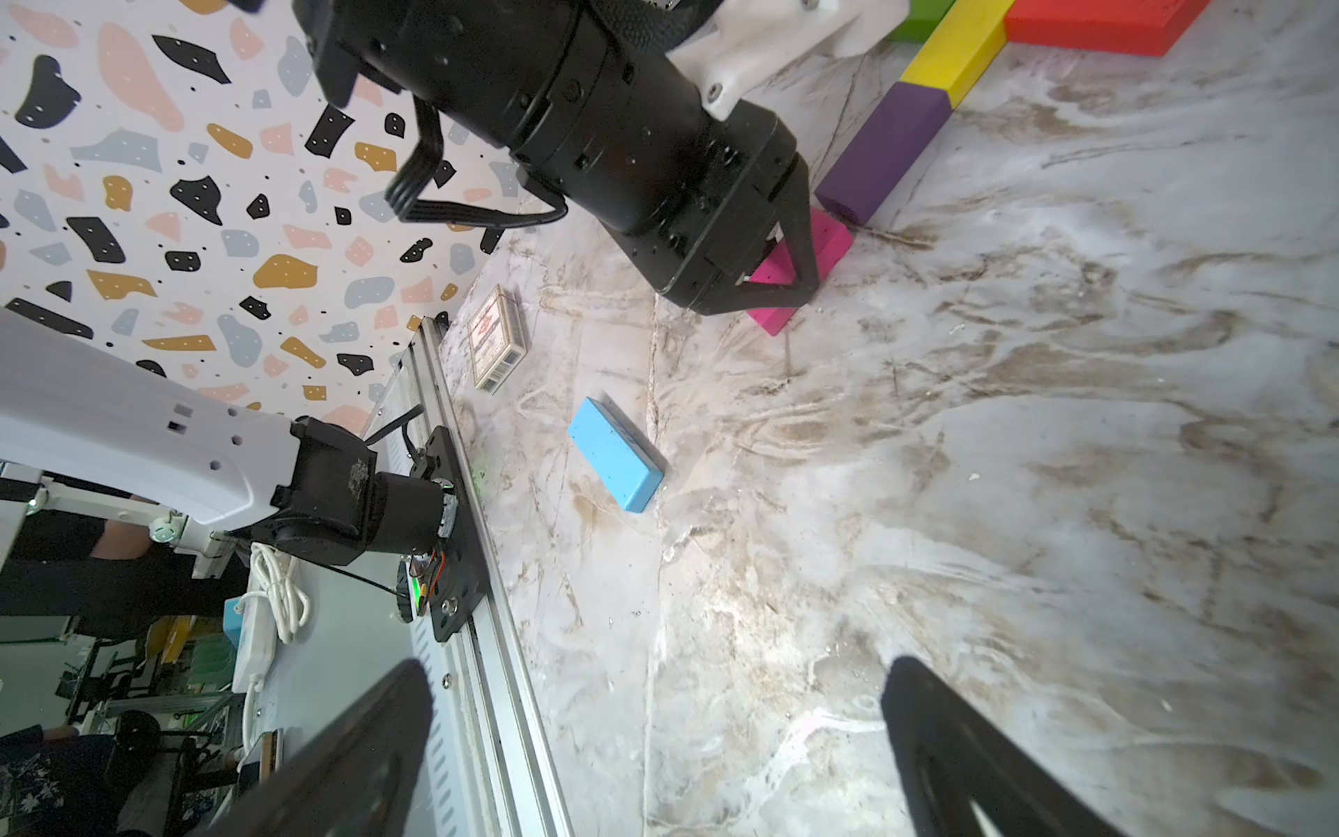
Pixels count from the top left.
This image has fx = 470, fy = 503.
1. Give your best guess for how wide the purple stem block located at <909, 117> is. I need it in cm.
about 3.2 centimeters
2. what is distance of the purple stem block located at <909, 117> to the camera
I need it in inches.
about 8.8 inches
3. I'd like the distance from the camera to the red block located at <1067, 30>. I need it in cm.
about 19.3 centimeters
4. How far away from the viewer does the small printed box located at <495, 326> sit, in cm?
about 44.7 centimeters
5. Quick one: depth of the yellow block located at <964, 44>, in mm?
about 215 millimeters
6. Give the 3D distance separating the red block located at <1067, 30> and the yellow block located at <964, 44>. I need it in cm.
about 3.7 centimeters
